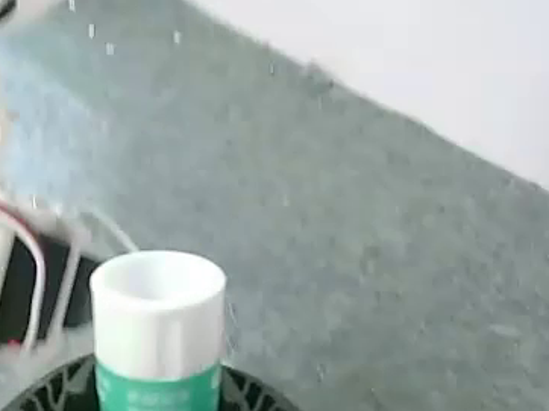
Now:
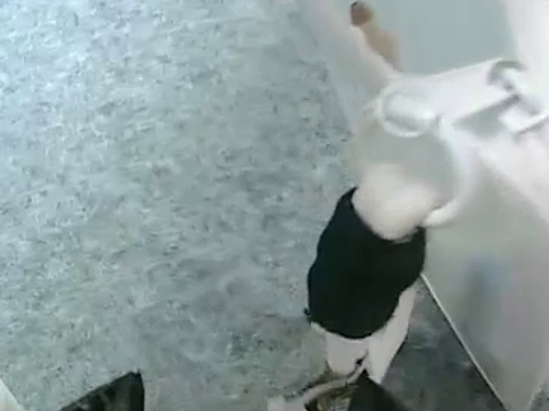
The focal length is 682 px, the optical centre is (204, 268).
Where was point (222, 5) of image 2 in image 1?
hidden
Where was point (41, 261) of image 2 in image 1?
out of view
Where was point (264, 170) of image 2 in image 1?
hidden
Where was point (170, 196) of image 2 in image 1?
out of view
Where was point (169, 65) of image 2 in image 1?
hidden
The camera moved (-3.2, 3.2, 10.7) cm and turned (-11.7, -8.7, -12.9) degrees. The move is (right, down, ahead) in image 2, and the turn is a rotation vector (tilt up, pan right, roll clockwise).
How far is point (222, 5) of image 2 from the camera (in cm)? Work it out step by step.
Same point in image 1: hidden, so can't triangulate
Depth by eye ≈ 43.1 cm
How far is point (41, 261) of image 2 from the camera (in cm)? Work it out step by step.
Same point in image 1: out of view, so can't triangulate
Depth by eye ≈ 33.8 cm
